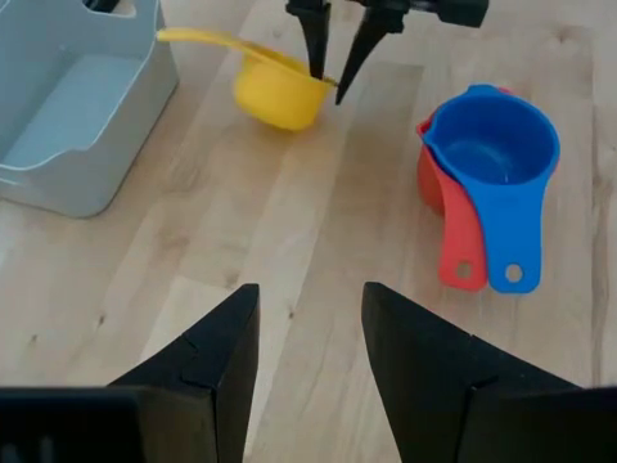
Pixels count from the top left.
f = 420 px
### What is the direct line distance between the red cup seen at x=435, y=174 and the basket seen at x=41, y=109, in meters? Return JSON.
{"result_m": 0.369}

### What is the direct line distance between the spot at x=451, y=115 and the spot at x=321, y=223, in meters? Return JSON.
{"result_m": 0.119}

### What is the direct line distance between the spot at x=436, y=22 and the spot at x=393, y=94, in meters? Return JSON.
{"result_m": 0.105}

